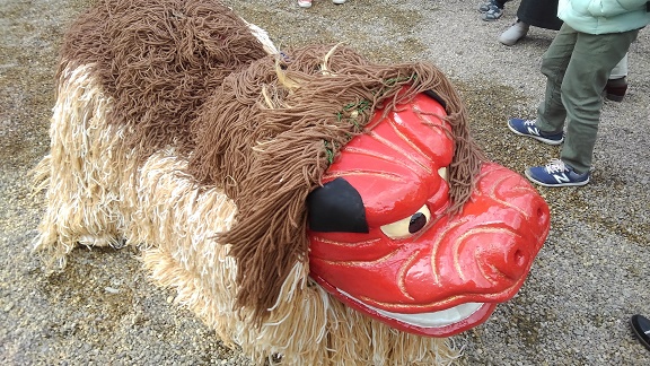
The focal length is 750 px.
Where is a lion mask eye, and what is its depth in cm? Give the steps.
Position in the image: (407, 224)
Edges: (386, 235), (430, 214)
Size in pixels = sqrt((430 - 386)^2 + (235 - 214)^2) = 49 px
True size ≈ 10.5 cm
Depth = focal length * true size / size in pixels = 750 * 10.5 / 49 = 160.7 cm
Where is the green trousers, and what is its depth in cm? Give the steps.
Position in the image: (578, 88)
Edges: (564, 163), (589, 34)
Size in pixels = sqrt((589 - 564)^2 + (163 - 34)^2) = 131 px
True size ≈ 47.5 cm
Depth = focal length * true size / size in pixels = 750 * 47.5 / 131 = 271.9 cm
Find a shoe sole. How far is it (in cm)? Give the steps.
Position in the image: (554, 185)
Edges: (526, 176), (588, 182)
Size in pixels = sqrt((588 - 526)^2 + (182 - 176)^2) = 62 px
True size ≈ 23.7 cm
Depth = focal length * true size / size in pixels = 750 * 23.7 / 62 = 286.7 cm
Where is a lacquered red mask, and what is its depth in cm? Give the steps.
Position in the image: (416, 232)
Edges: (324, 177), (523, 281)
Size in pixels = sqrt((523 - 324)^2 + (281 - 177)^2) = 225 px
True size ≈ 47.9 cm
Depth = focal length * true size / size in pixels = 750 * 47.9 / 225 = 159.7 cm
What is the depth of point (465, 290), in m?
1.568
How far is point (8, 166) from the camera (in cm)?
277.3
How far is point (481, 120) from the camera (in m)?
3.204
